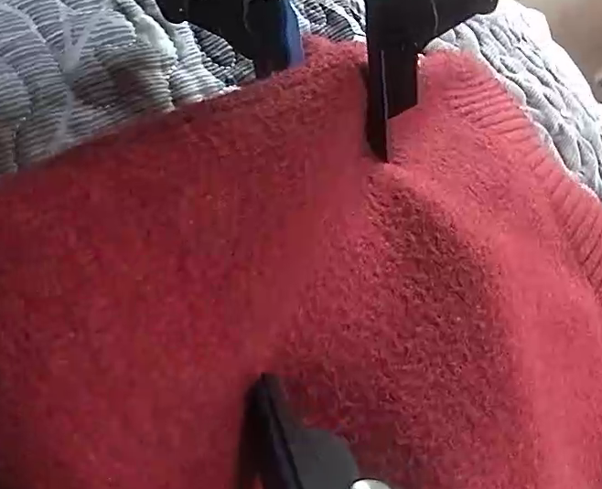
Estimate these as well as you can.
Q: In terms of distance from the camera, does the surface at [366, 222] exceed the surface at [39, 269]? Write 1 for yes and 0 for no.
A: 1
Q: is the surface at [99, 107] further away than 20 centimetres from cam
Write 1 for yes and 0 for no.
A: 0
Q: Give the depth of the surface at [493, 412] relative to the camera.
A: Around 14.2 centimetres
